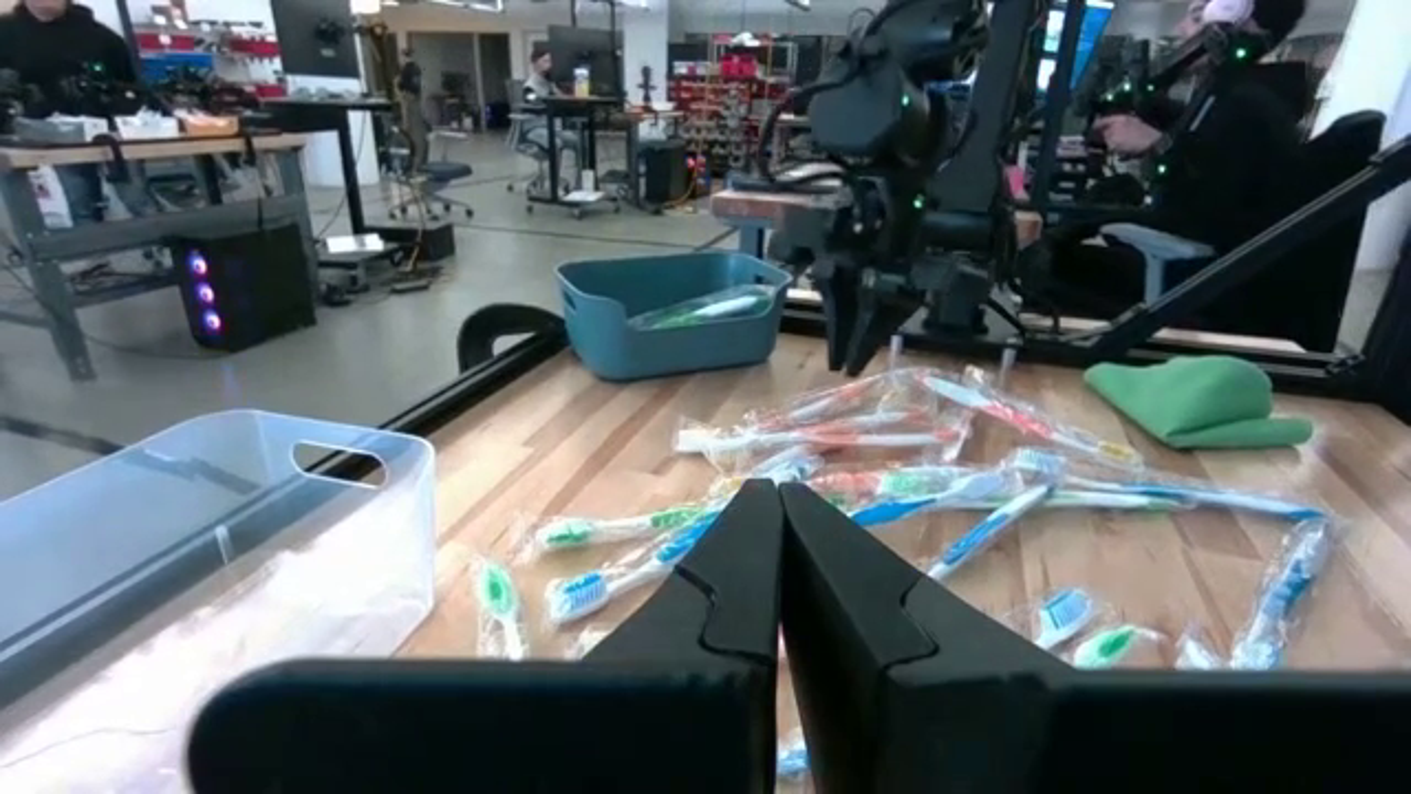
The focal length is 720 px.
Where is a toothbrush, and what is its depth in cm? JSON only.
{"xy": [580, 596], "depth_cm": 34.9}
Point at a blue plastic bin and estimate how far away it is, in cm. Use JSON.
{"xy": [596, 316], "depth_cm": 60.8}
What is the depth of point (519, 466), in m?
0.490
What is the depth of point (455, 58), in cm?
507.6
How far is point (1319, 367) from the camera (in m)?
0.658
